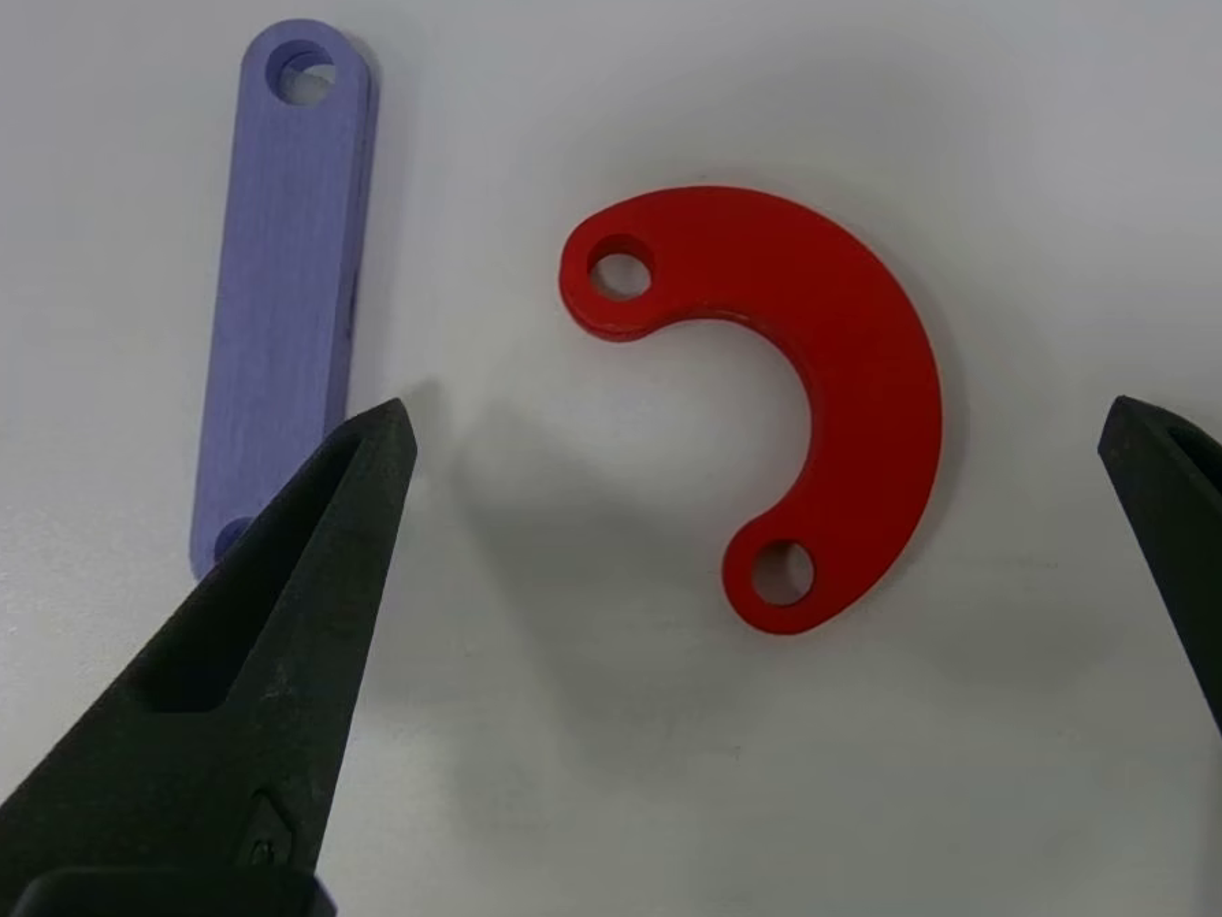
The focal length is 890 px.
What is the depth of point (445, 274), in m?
0.138
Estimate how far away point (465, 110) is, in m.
0.140
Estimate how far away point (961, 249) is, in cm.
13.9
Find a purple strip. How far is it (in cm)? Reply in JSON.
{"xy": [283, 279], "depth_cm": 12.9}
